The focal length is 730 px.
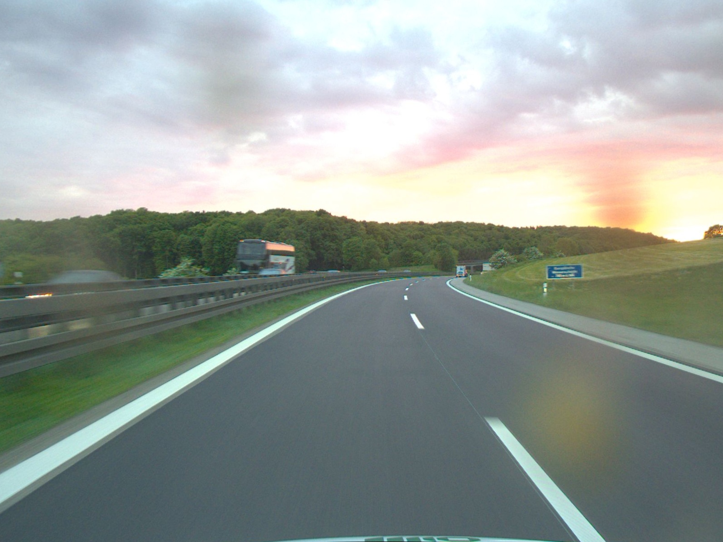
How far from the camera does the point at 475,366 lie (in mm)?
11663

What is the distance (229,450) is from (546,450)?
2652 mm

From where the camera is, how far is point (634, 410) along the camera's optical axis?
315 inches

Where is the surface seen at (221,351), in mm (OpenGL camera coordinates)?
(-2534, -1393, -13295)

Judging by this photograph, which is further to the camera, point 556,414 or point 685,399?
point 685,399

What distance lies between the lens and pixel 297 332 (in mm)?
17172

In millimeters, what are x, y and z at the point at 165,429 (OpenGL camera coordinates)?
(-1828, -1416, -6886)

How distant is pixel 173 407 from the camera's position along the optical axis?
798cm

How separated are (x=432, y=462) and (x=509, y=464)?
0.61 metres

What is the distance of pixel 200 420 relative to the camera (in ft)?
23.8

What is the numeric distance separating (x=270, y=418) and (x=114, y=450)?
182 cm

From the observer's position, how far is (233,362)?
1174cm

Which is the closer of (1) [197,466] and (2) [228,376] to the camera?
(1) [197,466]

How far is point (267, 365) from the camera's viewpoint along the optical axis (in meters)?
11.5

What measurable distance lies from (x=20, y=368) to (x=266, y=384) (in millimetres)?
2999

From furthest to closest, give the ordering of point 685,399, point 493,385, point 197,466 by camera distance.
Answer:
point 493,385, point 685,399, point 197,466

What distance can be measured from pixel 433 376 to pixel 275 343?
203 inches

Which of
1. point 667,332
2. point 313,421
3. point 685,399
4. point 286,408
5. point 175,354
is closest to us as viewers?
point 313,421

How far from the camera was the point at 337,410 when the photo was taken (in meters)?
7.90

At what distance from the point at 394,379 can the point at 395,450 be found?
3978 millimetres

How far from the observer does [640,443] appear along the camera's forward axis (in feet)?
21.1

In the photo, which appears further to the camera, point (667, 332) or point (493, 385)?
point (667, 332)

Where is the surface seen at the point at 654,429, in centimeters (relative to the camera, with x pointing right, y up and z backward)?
(284, -147, -700)
